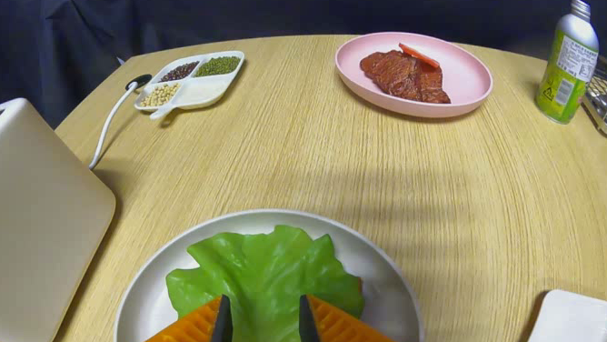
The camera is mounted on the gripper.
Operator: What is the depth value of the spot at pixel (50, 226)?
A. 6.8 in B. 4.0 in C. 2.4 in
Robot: A.
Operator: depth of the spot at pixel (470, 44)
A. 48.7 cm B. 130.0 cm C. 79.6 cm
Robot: A.
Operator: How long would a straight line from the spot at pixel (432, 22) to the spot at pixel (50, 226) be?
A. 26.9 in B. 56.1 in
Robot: A.
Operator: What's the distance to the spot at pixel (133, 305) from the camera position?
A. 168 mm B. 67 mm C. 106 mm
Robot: A.
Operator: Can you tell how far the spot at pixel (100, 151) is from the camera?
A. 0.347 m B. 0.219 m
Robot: A.
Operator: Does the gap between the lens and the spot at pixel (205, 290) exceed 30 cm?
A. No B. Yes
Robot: A.
